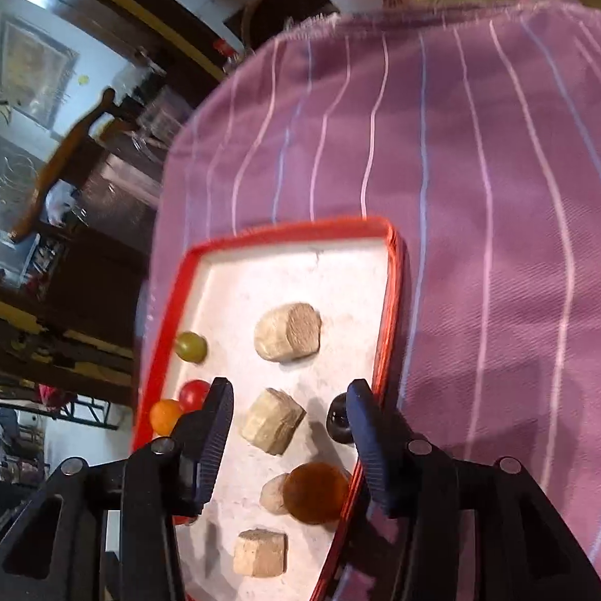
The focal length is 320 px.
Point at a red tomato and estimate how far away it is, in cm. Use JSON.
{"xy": [193, 391], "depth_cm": 22.0}
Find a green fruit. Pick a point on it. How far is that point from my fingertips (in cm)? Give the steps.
Where the fingertips would meet: pixel (289, 390), depth ≈ 12.9 cm
Green fruit: pixel (190, 347), depth ≈ 25.1 cm
Ahead = object depth − fingertip depth = 25.1 − 12.9 = 12.2 cm
Right of the fingertips ≈ -8.1 cm
Down from the fingertips ≈ -0.1 cm
Total distance = √(ahead² + right² + down²) = √(12.2² + (-8.1)² + (-0.1)²) = 14.6 cm
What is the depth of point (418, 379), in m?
0.149
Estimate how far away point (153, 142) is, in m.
0.434
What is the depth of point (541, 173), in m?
0.132
